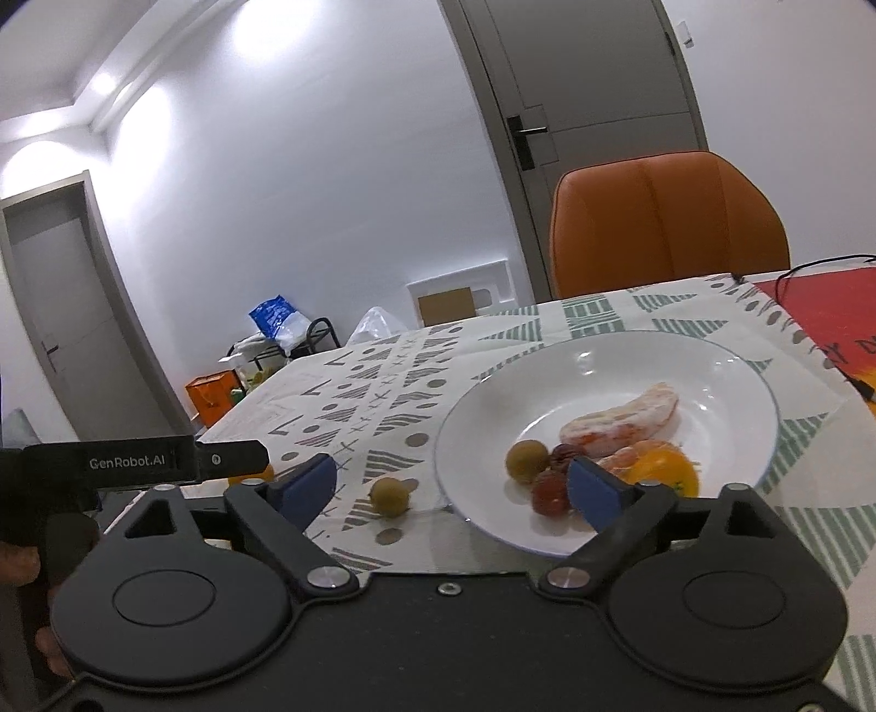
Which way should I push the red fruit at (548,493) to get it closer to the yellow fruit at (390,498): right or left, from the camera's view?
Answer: left
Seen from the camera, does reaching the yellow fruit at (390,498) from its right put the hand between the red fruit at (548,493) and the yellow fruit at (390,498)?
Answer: yes
